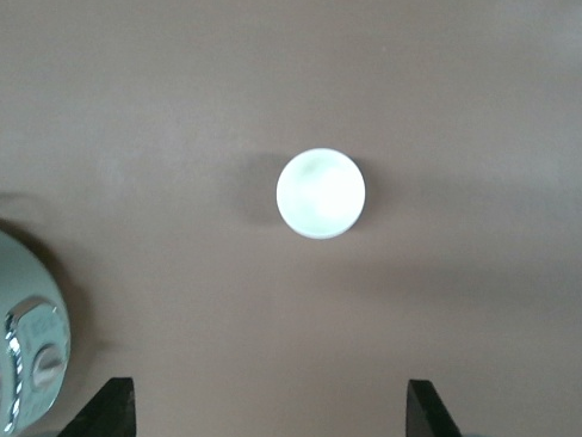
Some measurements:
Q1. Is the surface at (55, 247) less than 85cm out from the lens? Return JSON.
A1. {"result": true}

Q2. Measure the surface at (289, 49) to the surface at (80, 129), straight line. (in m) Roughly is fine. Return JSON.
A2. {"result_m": 0.23}

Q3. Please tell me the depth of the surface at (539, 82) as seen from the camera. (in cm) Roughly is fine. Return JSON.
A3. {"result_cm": 47}

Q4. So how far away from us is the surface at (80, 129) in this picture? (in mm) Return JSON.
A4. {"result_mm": 486}

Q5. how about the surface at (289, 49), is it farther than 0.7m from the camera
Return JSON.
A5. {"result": false}

